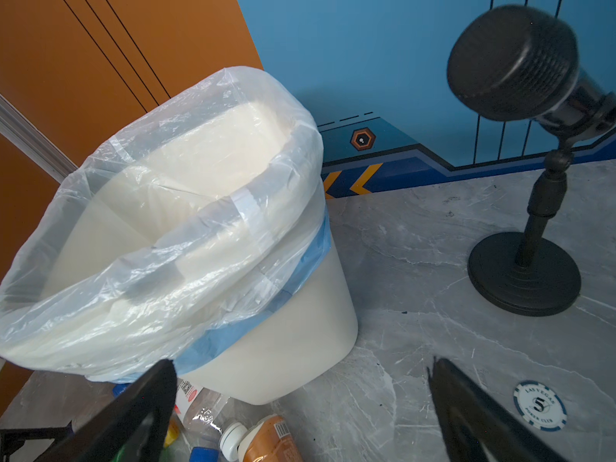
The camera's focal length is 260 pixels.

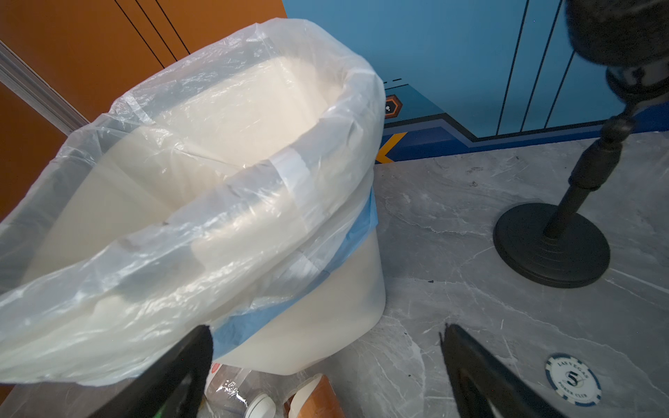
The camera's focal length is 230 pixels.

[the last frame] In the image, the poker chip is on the right.
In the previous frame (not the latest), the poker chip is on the right.
